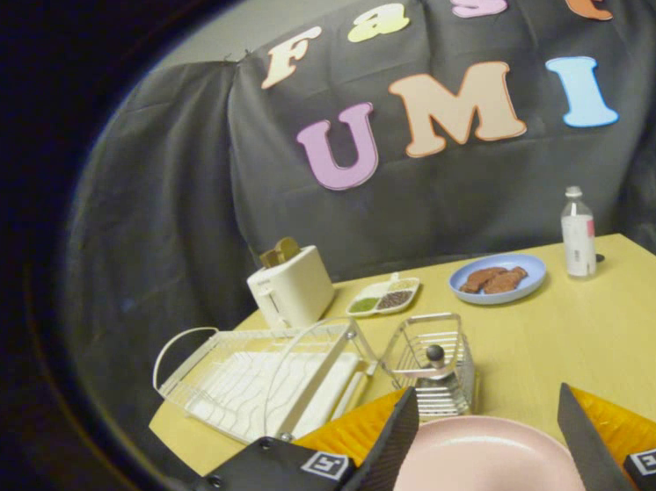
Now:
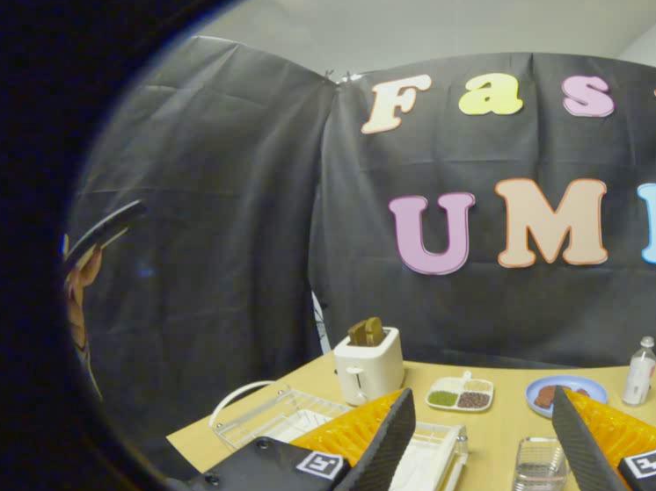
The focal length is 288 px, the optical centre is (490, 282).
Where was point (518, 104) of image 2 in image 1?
[405, 21]
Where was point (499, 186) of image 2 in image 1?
[392, 86]
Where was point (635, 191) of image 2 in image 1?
[543, 66]
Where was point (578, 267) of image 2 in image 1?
[495, 143]
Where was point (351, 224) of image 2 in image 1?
[268, 168]
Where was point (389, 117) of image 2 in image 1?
[285, 67]
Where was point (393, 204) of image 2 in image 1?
[300, 135]
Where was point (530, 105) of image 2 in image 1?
[418, 19]
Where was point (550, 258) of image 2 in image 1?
[461, 139]
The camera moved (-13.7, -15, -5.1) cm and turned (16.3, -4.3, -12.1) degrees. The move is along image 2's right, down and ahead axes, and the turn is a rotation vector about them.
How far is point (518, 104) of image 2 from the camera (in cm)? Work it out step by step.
Match in image 1: (405, 21)
Lens distortion: too large to triangulate
Estimated depth: about 82.5 cm
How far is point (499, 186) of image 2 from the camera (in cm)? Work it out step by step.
Match in image 1: (392, 86)
Lens distortion: too large to triangulate
Estimated depth: about 86.4 cm
